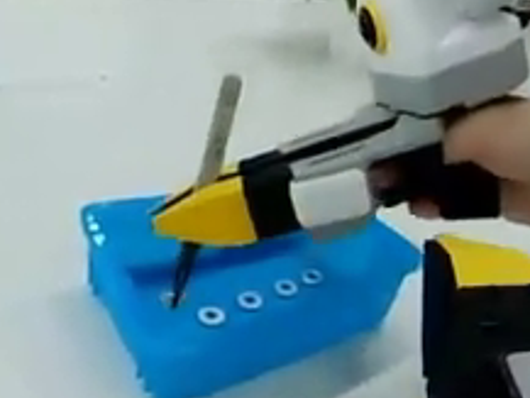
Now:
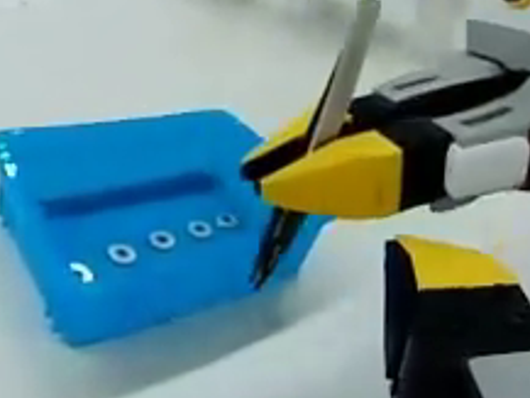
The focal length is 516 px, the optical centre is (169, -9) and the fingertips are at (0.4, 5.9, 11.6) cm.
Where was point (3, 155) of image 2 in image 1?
[92, 226]
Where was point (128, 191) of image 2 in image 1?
[216, 256]
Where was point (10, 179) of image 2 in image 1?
[99, 249]
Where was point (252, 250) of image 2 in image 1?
[335, 303]
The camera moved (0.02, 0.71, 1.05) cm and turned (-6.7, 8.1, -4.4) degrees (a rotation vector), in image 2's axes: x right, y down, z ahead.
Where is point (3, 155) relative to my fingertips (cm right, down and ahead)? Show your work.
Match in image 1: (92, 226)
Lens distortion: too large to triangulate
Depth by eye ≈ 24.7 cm
Right of the camera ≈ -8.5 cm
Down from the camera ≈ 8.4 cm
From the fingertips = (right, down, depth) − fingertips = (-8.5, 8.4, 24.7) − (0.4, 5.9, 11.6) = (-8.9, 2.5, 13.1) cm
Between the fingers? no
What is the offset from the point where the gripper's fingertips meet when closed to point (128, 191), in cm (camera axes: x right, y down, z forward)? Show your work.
Match in image 1: (216, 256)
Lens distortion: too large to triangulate
Depth by eye ≈ 31.5 cm
Right of the camera ≈ -2.6 cm
Down from the camera ≈ 12.9 cm
From the fingertips = (right, down, depth) − fingertips = (-2.6, 12.9, 31.5) − (0.4, 5.9, 11.6) = (-3.0, 7.0, 19.9) cm
Between the fingers? no
